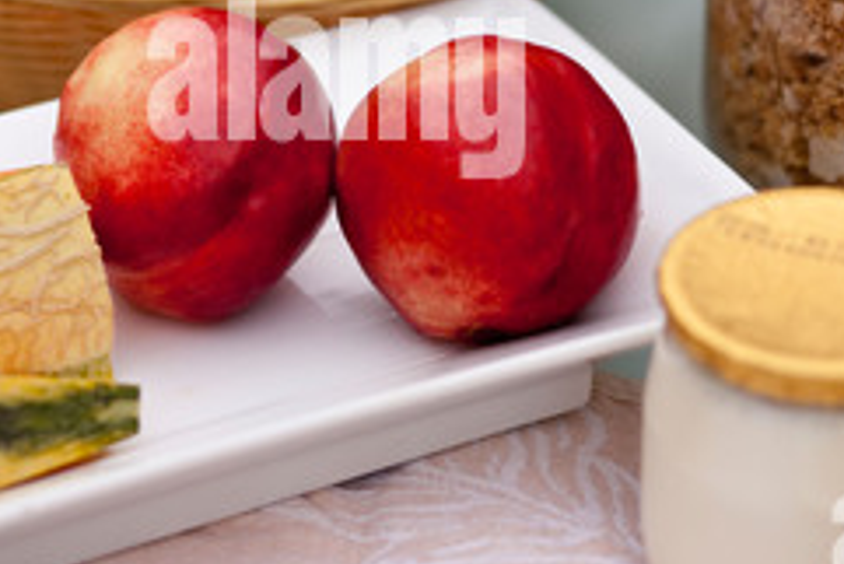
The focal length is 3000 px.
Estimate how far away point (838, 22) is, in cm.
69.3
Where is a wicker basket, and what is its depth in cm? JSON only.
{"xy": [29, 1], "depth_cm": 75.9}
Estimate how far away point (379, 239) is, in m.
0.655
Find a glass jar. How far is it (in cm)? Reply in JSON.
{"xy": [814, 411], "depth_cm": 56.1}
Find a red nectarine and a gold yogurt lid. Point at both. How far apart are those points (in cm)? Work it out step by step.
Red nectarine: pixel (197, 159), depth ≈ 65.2 cm
Gold yogurt lid: pixel (828, 299), depth ≈ 57.1 cm
Difference in the image plane ≈ 12.6 cm
Depth difference = 65.2 - 57.1 = 8.1 cm
Straight-line distance = sqrt(difference in the image plane^2 + depth difference^2) = sqrt(12.6^2 + 8.1^2) = 15.0 cm
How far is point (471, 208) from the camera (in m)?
0.642
